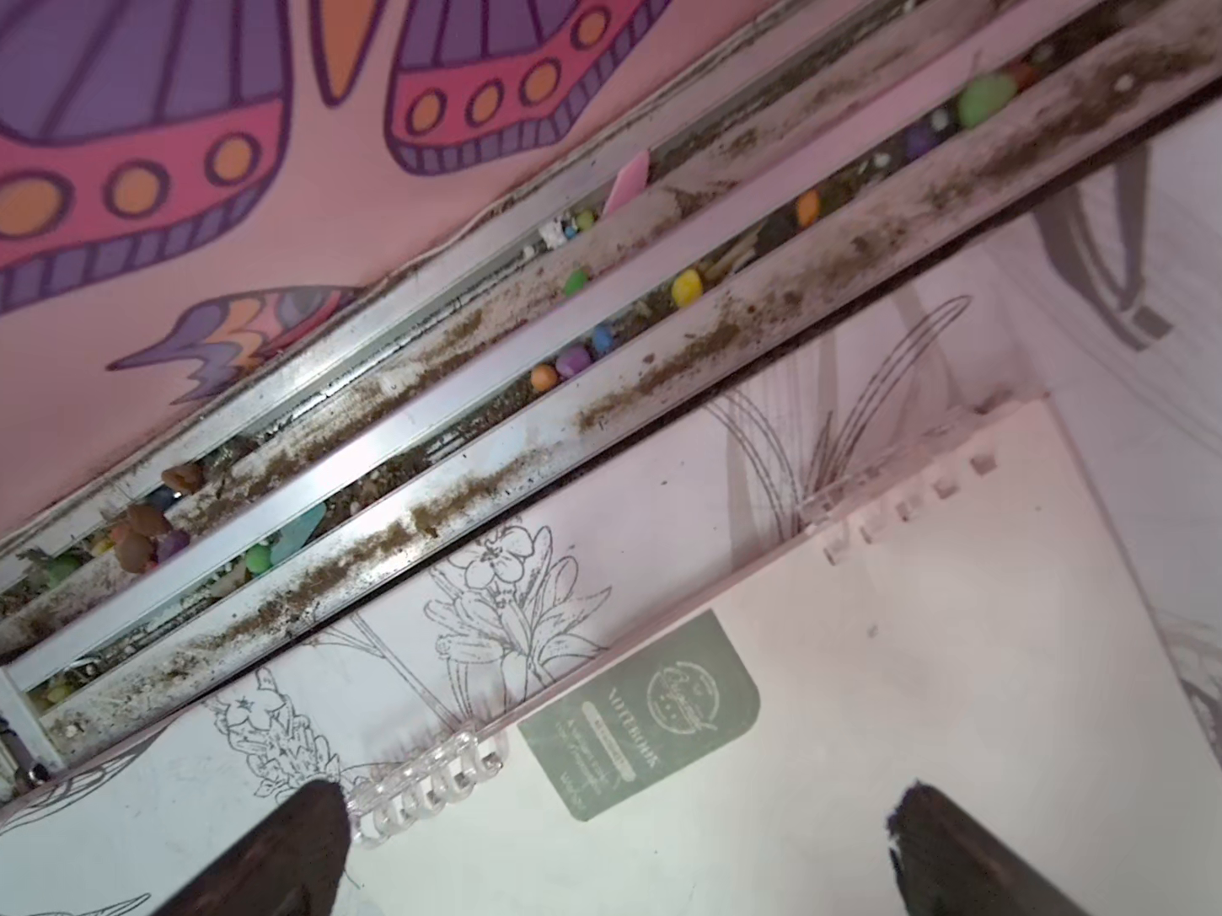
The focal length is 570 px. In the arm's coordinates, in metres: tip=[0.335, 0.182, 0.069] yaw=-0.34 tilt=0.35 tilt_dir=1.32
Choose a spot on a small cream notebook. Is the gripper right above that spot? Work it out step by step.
Small cream notebook: pixel (956, 658)
Where the gripper would land: (631, 678)
Offset right in the image ≈ 0.082 m
Offset up in the image ≈ 0.006 m
Image right, in the arm's axes = (cos(yaw), sin(yaw)) = (cos(-0.34), sin(-0.34)) = (0.943, -0.333)
Image up, in the arm's axes = (-sin(yaw), cos(yaw)) = (0.333, 0.943)
Move = offset right · image right + offset up · image up = 0.082 · (0.943, -0.333) + 0.006 · (0.333, 0.943) = (0.079, -0.022) m
Goal = tip + move = (0.335, 0.182) + (0.079, -0.022) = (0.414, 0.160) m
Length of the move = √(0.079² + (-0.022)²) = 0.082 m
Lined up (within 0.02 m)? 0.082 ≥ 0.02, so no
